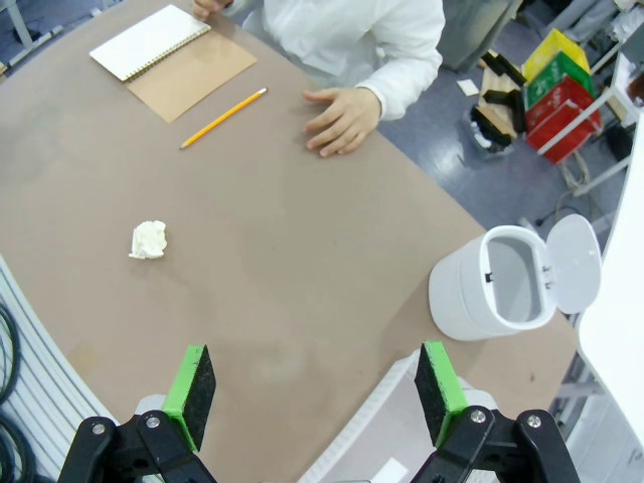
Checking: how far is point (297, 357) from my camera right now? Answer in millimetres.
It's about 462 mm away.
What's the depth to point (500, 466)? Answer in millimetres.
83 mm from the camera.
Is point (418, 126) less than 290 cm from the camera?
Yep.
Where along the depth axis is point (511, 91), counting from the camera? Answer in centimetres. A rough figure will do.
It's roughly 193 cm from the lens.
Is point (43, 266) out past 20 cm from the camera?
Yep.
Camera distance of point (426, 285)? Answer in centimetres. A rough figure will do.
The depth is 53 cm.
